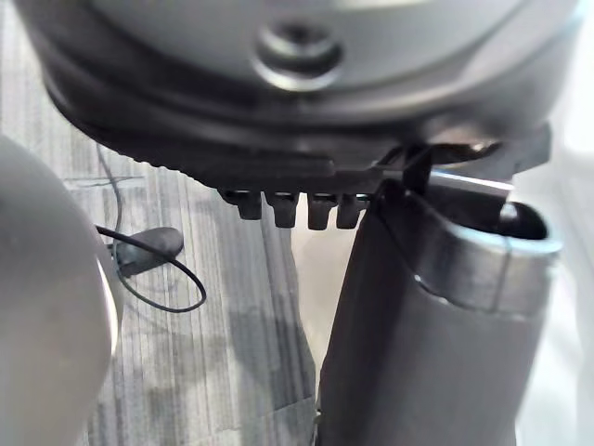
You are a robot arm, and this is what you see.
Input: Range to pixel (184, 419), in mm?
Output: 529 mm
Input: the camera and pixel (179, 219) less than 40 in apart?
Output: yes
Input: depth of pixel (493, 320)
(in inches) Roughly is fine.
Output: 2 in
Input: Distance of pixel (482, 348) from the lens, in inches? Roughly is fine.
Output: 2 in
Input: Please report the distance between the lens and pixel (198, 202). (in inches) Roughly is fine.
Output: 23 in
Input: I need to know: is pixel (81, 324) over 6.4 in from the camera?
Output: no
